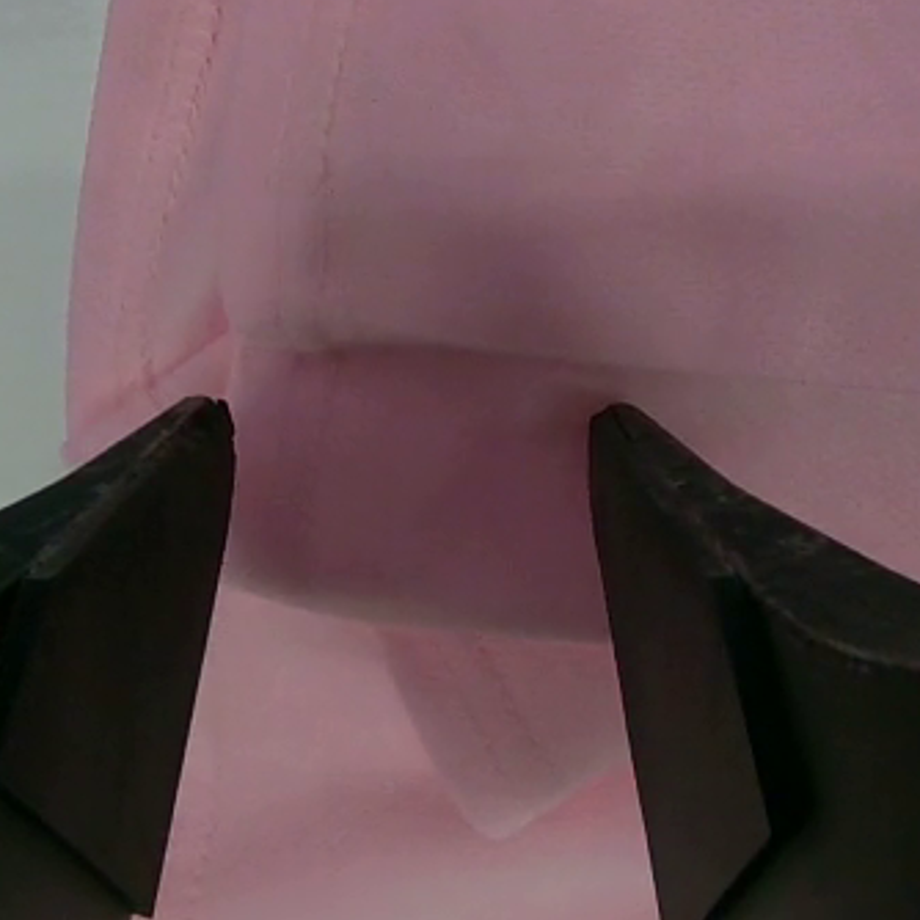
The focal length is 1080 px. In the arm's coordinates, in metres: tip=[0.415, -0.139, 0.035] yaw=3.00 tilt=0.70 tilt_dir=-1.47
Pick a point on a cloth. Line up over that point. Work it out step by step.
Cloth: at (764, 37)
Going straight down, the gripper lands at: (417, 401)
Offset right in the image ≈ 0.046 m
Offset up in the image ≈ 0.051 m
Image right, in the arm's axes = (cos(yaw), sin(yaw)) = (cos(3.00), sin(3.00)) = (-0.990, 0.141)
Image up, in the arm's axes = (-sin(yaw), cos(yaw)) = (-0.141, -0.990)
Move = offset right * image right + offset up * image up = 0.046 * (-0.990, 0.141) + 0.051 * (-0.141, -0.990) = (-0.053, -0.044) m
Target = tip + move = (0.415, -0.139) + (-0.053, -0.044) = (0.362, -0.183) m
Length of the move = sqrt((-0.053)^2 + (-0.044)^2) = 0.069 m
Already lined up (within 0.02 m)? 0.069 >= 0.02, so no
